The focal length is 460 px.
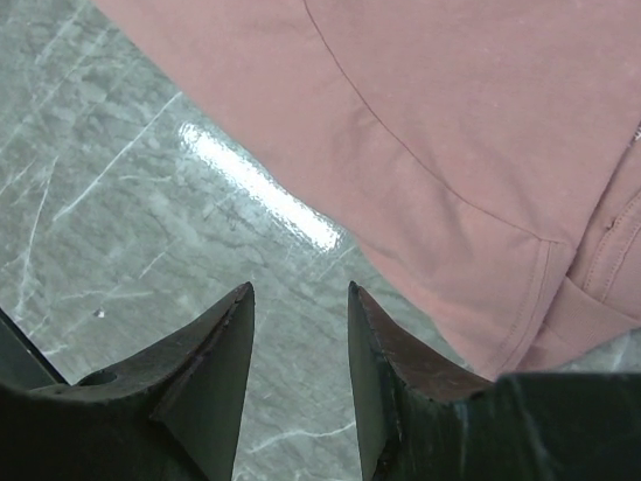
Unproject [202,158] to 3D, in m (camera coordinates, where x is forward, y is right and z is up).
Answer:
(0.289, -0.075, 0.052)

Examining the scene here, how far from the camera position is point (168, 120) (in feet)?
0.973

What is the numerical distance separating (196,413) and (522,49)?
0.683ft

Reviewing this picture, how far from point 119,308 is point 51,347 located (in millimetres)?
86

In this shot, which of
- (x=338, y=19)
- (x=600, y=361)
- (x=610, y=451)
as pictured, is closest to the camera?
(x=610, y=451)

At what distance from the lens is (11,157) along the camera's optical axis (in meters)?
0.361

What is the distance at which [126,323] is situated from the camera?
328 mm

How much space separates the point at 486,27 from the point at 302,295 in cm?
16.8

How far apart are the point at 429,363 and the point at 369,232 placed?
168 millimetres

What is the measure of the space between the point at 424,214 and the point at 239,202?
0.112 meters

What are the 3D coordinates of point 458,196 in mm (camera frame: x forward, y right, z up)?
(230, 69, 22)

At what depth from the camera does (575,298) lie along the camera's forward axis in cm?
21.5

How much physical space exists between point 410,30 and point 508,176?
86mm

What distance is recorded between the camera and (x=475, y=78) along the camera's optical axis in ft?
0.714

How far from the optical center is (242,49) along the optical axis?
10.26 inches

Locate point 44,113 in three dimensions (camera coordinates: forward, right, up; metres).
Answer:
(0.341, -0.209, 0.096)

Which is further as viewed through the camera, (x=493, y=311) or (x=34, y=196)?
(x=34, y=196)

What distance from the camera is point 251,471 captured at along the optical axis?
0.975ft

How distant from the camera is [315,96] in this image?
24.9 centimetres

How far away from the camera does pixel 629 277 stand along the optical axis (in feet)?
0.676

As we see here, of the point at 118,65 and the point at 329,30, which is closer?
the point at 329,30

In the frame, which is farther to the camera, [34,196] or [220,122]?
[34,196]

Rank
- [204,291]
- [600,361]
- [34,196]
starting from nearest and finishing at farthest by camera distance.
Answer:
[600,361], [204,291], [34,196]
